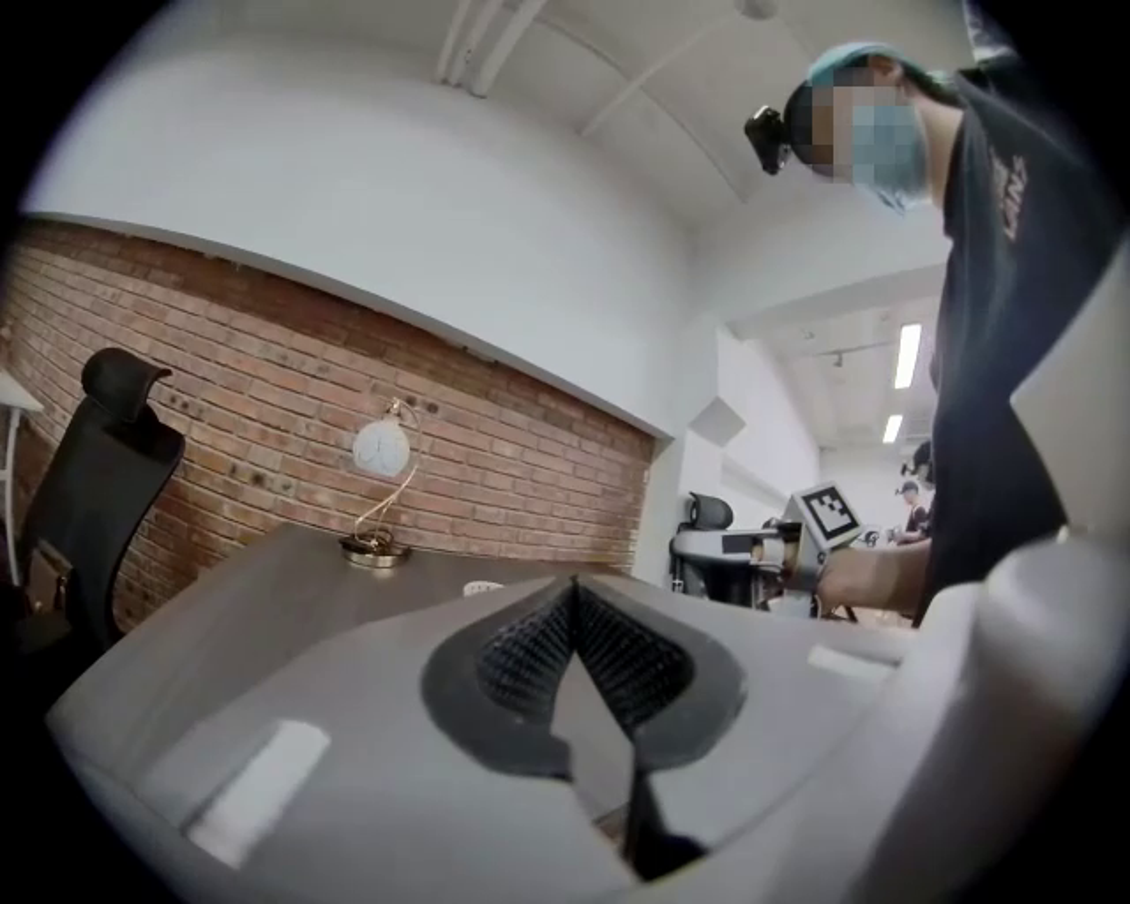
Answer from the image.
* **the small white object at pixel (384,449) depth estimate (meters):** 0.514
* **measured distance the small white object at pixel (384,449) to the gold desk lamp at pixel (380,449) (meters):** 0.008
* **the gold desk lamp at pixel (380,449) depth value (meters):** 0.509
